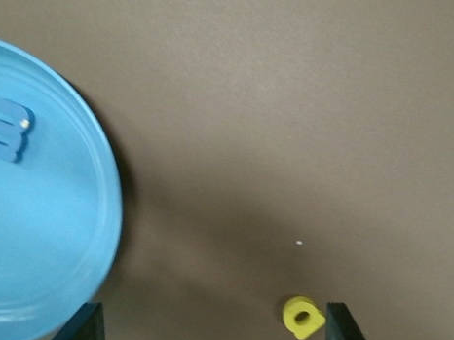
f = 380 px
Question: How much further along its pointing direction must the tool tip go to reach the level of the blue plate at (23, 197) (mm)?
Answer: Approx. 85 mm.

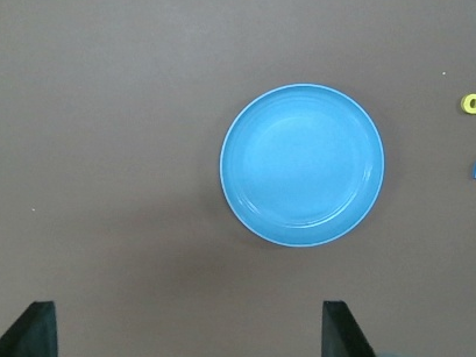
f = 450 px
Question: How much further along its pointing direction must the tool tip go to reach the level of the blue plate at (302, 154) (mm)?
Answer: Approx. 393 mm.

